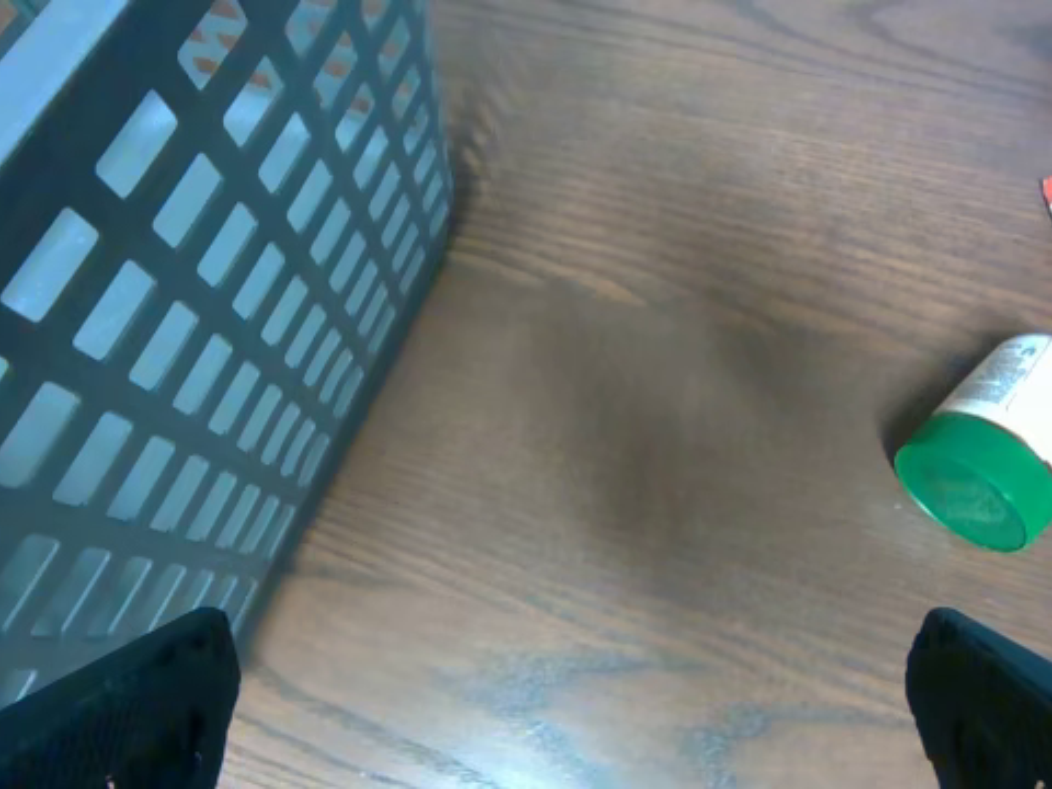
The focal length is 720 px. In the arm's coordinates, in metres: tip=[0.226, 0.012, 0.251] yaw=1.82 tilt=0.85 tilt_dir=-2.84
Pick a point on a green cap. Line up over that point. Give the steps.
Green cap: pixel (972, 472)
Where the gripper would land: (594, 676)
Gap right in the image ≈ 0.161 m
Gap up in the image ≈ 0.082 m
Image right, in the arm's axes = (cos(yaw), sin(yaw)) = (cos(1.82), sin(1.82)) = (-0.247, 0.969)
Image up, in the arm's axes = (-sin(yaw), cos(yaw)) = (-0.969, -0.247)
Move = gap right × image right + gap up × image up = 0.161 × (-0.247, 0.969) + 0.082 × (-0.969, -0.247) = (-0.119, 0.136) m
New position = tip + move = (0.226, 0.012) + (-0.119, 0.136) = (0.107, 0.148) m
Distance to move = √((-0.119)² + 0.136²) = 0.181 m
Lined up before the move (within 0.02 m)? 0.181 ≥ 0.02, so no
